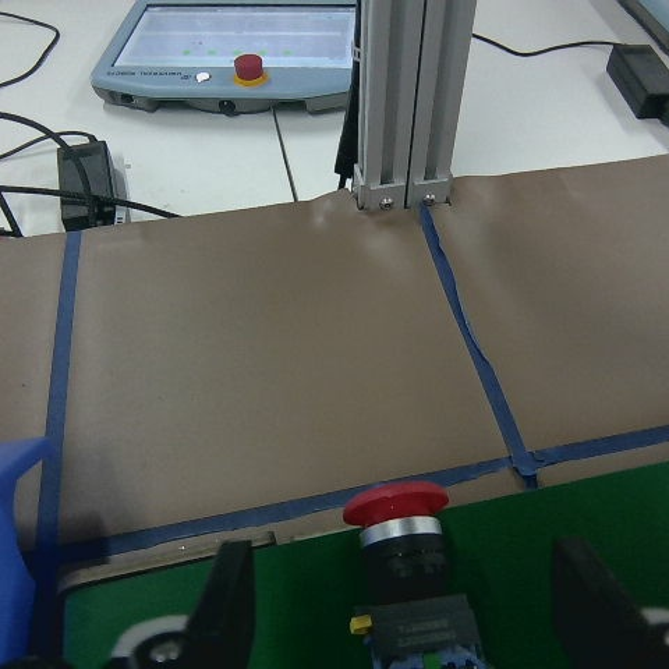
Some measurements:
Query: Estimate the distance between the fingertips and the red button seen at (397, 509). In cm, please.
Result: approx 8.4 cm
